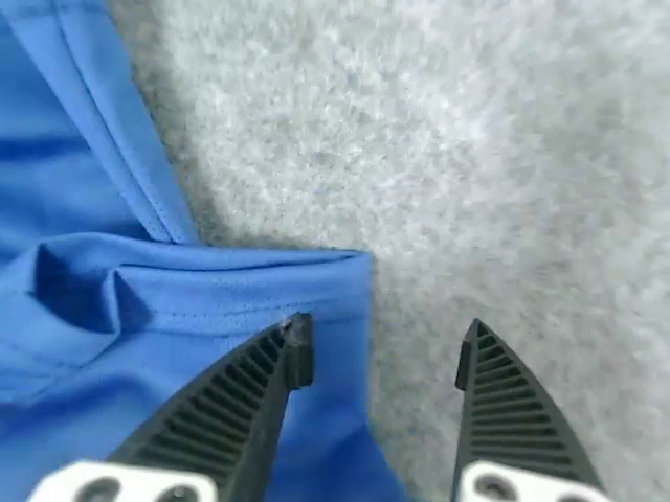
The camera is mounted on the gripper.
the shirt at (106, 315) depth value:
14.0cm
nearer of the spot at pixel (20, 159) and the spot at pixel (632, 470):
the spot at pixel (20, 159)
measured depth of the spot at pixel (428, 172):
14.5cm
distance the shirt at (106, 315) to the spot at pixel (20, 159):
5.0cm
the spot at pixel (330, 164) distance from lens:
14.2cm
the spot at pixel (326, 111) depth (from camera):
14.0cm
